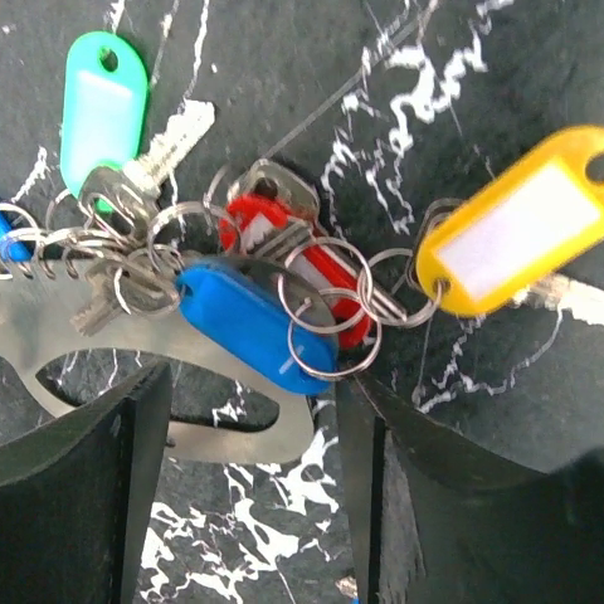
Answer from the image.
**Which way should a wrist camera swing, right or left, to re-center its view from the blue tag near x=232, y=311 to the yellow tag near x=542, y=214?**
right

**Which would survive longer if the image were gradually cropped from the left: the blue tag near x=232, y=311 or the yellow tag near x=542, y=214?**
the yellow tag

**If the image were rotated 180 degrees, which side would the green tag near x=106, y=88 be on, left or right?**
right

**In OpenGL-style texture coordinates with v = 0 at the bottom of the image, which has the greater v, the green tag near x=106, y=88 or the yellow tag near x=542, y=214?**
the green tag

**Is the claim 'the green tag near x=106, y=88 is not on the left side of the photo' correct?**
no

